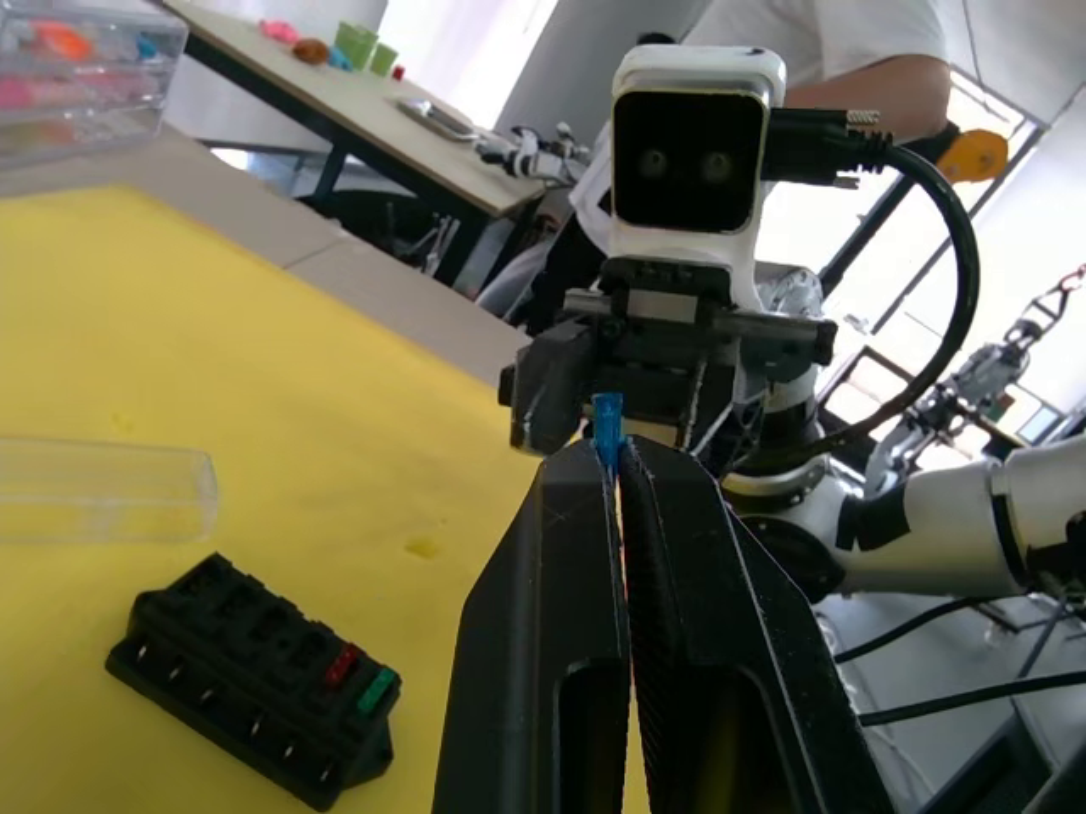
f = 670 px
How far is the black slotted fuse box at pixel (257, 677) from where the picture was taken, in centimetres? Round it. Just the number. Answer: 22
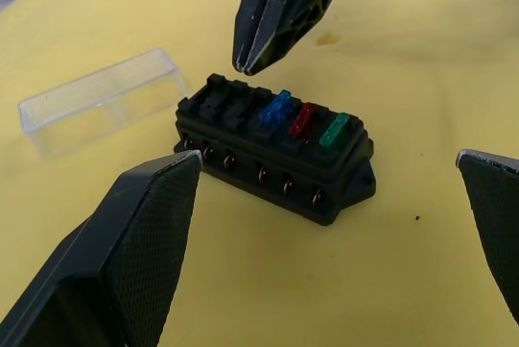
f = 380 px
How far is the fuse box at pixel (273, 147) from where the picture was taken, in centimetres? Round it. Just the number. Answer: 16
